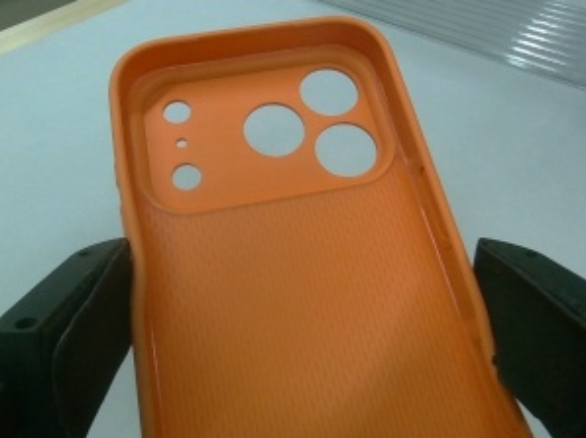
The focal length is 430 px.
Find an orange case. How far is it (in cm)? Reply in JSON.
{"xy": [309, 323], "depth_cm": 9.1}
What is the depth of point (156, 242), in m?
0.10
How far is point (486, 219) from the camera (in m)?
0.20
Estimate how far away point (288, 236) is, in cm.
9.8
